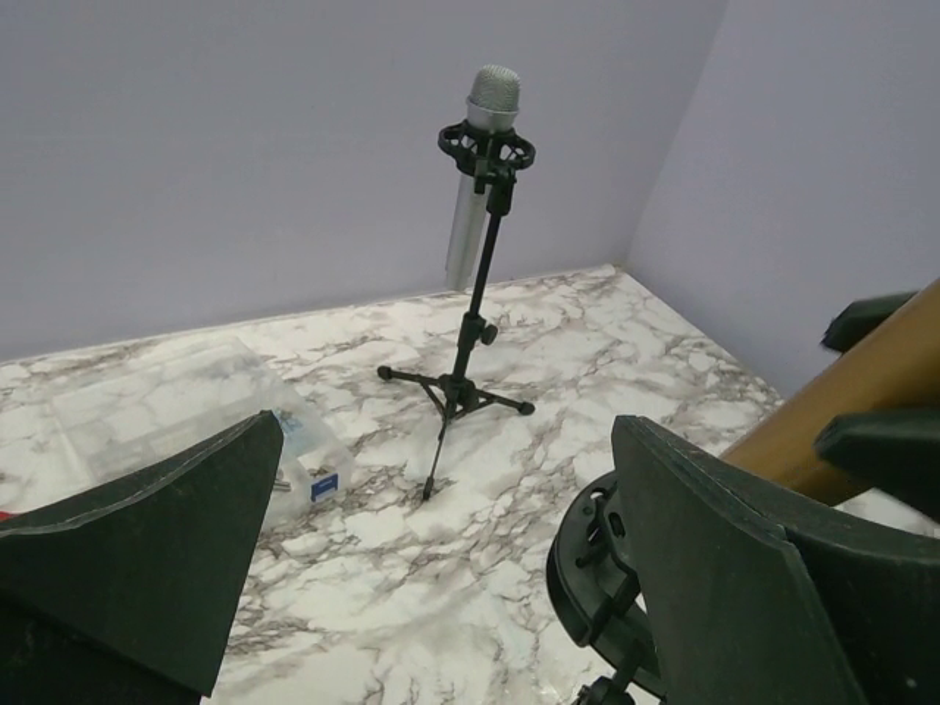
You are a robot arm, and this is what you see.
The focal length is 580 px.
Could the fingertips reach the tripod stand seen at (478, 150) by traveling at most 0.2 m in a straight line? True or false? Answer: False.
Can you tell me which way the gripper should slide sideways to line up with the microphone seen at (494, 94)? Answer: Right.
